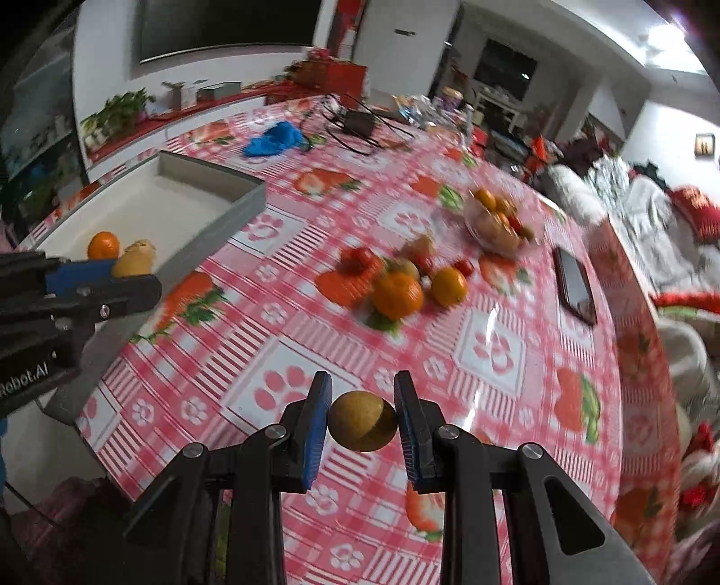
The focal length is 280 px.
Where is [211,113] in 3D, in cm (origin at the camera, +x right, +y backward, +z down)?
(-99.0, -128.7, -127.1)

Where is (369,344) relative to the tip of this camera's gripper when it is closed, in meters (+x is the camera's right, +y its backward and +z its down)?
(0.004, -0.075, -0.010)

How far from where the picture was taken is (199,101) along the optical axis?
1259 mm

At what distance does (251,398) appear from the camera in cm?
15.9

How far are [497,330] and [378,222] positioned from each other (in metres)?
0.170

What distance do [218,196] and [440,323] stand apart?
0.273 metres

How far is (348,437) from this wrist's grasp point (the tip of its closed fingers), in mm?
35

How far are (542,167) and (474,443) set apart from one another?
2.675m

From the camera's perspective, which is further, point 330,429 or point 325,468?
point 325,468

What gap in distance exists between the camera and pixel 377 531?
124 millimetres

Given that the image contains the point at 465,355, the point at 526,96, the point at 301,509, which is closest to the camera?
the point at 301,509

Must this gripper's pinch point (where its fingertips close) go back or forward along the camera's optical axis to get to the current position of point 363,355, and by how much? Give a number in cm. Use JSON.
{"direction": "forward", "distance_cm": 6.7}

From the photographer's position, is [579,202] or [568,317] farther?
[579,202]

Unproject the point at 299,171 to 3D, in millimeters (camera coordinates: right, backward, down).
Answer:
(-86, -336, -183)

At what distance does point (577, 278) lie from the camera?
1.098ft

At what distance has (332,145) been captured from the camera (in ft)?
1.372

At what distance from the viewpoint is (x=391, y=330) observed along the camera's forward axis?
215 millimetres

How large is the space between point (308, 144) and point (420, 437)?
0.431 metres

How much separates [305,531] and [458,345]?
0.180 meters

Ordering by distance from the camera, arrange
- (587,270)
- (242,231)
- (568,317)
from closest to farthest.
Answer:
(242,231)
(568,317)
(587,270)

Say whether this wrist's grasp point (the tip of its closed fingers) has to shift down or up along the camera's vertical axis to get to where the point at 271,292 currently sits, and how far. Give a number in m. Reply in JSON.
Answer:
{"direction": "up", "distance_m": 0.049}

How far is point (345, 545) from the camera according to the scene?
11.6cm

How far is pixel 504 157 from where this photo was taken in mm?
732

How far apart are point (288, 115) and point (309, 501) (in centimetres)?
63.3

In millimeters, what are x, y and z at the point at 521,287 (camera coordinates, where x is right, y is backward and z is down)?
(189, -292, -24)

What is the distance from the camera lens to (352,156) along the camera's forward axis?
0.399m

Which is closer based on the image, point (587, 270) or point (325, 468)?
point (325, 468)
